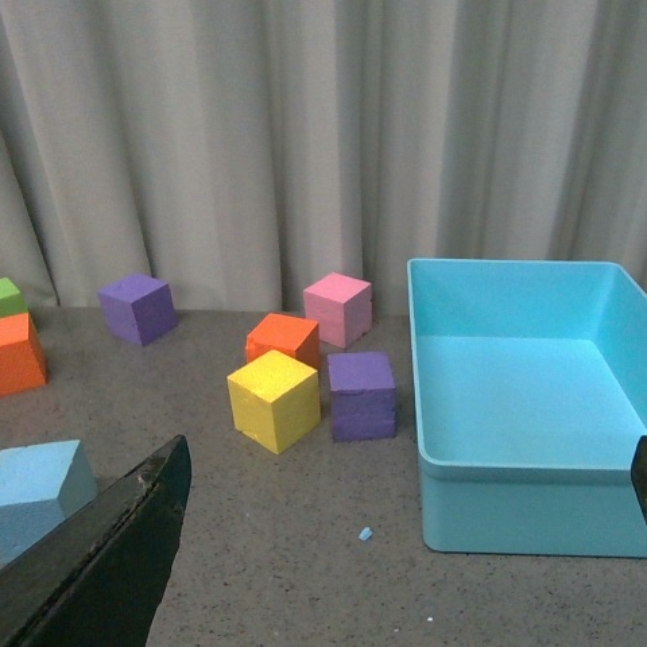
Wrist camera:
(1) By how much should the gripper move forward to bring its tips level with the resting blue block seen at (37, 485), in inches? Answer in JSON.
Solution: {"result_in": 7.5}
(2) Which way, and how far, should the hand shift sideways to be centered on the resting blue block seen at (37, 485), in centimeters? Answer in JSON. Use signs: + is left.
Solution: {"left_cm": 23.2}
